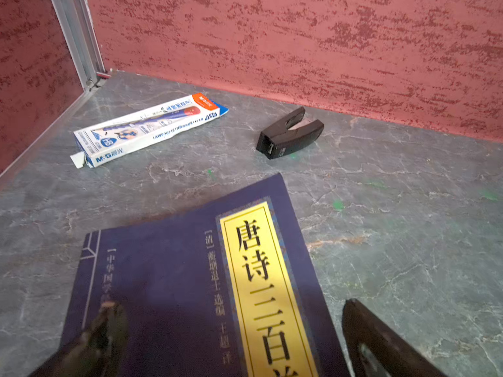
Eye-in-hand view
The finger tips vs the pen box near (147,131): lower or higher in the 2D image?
lower
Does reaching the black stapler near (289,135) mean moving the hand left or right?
right
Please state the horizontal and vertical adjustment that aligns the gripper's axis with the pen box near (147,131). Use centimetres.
10.7 left and 2.3 up
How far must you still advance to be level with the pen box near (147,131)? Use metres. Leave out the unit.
0.209
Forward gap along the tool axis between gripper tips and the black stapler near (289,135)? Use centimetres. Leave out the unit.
22.6
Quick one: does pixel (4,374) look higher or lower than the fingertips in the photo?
lower
